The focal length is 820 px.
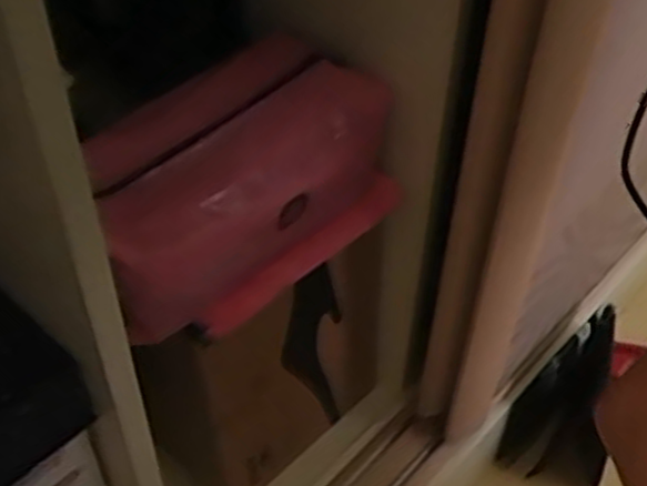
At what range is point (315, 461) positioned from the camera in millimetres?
891

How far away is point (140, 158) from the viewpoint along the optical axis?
0.597 m

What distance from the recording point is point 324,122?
64.1cm

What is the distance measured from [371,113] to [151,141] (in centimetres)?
17.9

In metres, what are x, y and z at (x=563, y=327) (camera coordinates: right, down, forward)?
(0.286, 0.101, 0.979)

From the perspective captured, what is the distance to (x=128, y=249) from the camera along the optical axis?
550 mm

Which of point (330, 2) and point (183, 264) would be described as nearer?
point (183, 264)

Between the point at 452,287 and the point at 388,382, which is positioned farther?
the point at 388,382

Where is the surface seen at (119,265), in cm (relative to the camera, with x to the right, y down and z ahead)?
(-13.6, 1.5, 55.4)

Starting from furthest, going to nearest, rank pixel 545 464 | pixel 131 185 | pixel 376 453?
1. pixel 545 464
2. pixel 376 453
3. pixel 131 185

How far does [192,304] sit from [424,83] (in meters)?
0.278

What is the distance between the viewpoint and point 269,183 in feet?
2.020

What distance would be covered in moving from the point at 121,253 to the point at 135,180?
66mm

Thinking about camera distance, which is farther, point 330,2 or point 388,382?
point 388,382

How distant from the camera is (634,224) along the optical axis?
99.9 centimetres

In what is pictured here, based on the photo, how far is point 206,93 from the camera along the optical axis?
639 mm

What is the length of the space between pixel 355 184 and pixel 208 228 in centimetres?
14.2

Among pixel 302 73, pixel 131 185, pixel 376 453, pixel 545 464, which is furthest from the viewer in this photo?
pixel 545 464

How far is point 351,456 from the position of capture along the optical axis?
0.885m

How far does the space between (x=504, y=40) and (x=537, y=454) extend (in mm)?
614

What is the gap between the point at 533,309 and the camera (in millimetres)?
829

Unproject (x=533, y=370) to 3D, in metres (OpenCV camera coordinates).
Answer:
(0.243, 0.147, 0.949)

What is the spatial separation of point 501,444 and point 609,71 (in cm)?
52.9
